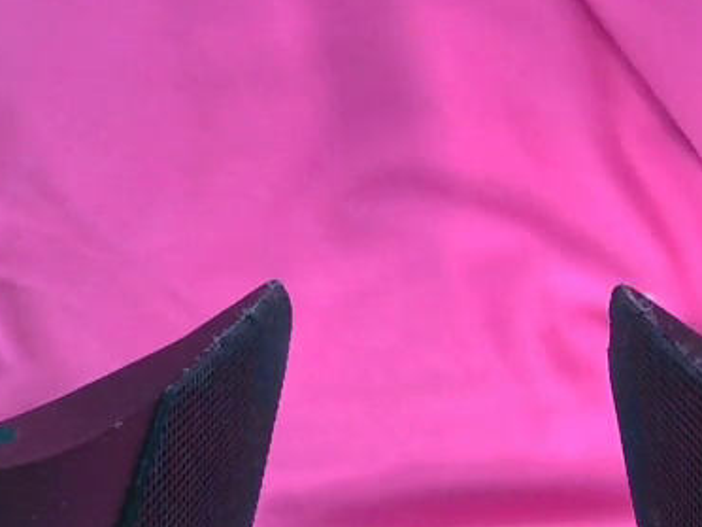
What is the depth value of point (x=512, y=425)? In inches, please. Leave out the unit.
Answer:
10.6
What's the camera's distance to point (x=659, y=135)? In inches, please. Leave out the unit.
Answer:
8.8
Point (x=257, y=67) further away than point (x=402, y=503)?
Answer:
nope
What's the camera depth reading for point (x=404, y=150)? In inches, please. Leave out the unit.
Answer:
9.0
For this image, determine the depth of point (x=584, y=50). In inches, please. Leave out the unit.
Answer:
8.4
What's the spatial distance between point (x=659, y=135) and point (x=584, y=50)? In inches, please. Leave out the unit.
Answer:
1.5
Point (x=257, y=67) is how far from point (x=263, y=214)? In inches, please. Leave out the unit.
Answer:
1.8
